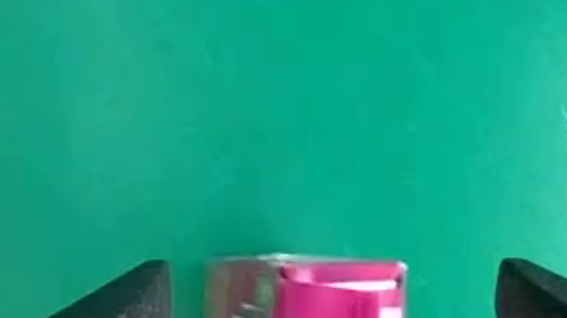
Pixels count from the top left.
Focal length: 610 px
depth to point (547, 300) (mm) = 87
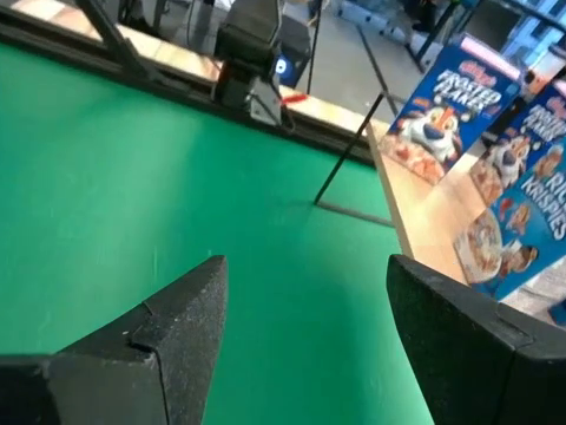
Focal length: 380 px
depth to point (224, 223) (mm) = 448
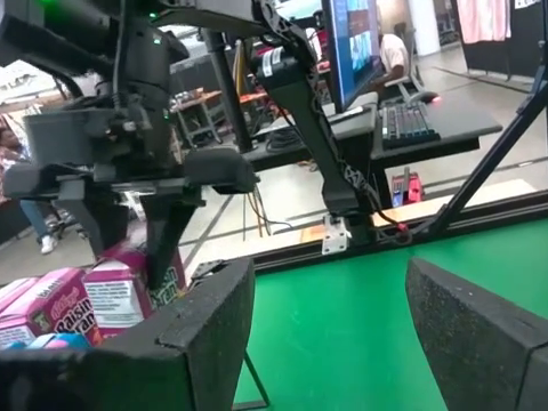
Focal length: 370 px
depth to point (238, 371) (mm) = 90
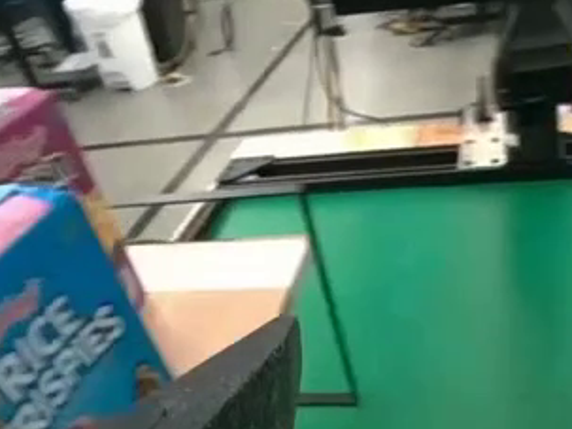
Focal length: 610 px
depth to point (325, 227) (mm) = 653
